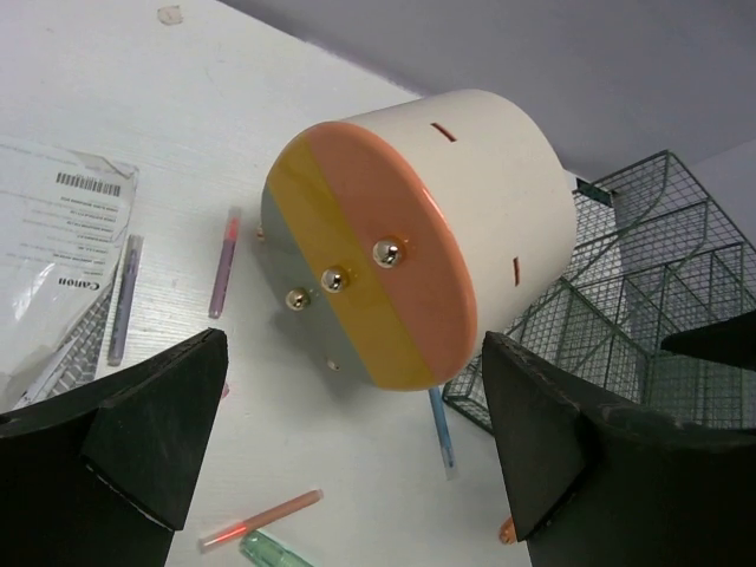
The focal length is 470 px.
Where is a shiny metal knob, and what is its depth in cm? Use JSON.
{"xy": [386, 253], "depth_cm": 32.4}
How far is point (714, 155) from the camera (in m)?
0.826
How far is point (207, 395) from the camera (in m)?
0.133
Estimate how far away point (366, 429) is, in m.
0.515
